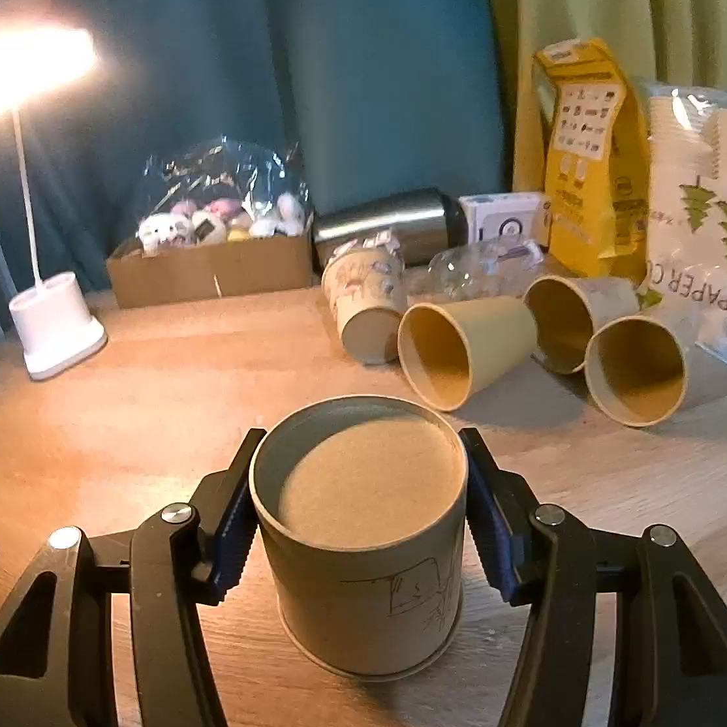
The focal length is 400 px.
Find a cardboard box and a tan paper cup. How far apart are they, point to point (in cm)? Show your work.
Cardboard box: at (275, 263), depth ~ 44.6 cm
Tan paper cup: at (474, 361), depth ~ 22.8 cm
Offset in the image plane ~ 19.0 cm
Depth offset = 44.6 - 22.8 = 21.8 cm
Total distance = sqrt(offset in the image plane**2 + depth offset**2) = sqrt(19.0**2 + 21.8**2) = 28.9 cm
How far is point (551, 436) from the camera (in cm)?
23.0
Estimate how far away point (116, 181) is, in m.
0.462
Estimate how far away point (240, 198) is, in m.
0.462
